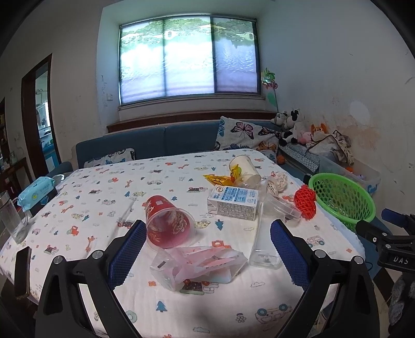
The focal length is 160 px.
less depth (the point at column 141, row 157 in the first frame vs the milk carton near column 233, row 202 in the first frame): the milk carton near column 233, row 202 in the first frame
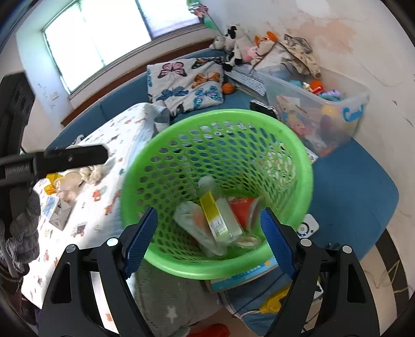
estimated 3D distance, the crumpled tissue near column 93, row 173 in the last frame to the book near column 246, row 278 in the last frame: 39 cm
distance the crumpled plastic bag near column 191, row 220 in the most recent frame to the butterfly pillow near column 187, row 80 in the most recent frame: 104 cm
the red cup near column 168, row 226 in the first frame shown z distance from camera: 30 cm
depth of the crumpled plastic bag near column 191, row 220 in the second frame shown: 29 cm
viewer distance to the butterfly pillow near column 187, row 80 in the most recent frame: 103 cm
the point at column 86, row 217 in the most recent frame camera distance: 22 cm
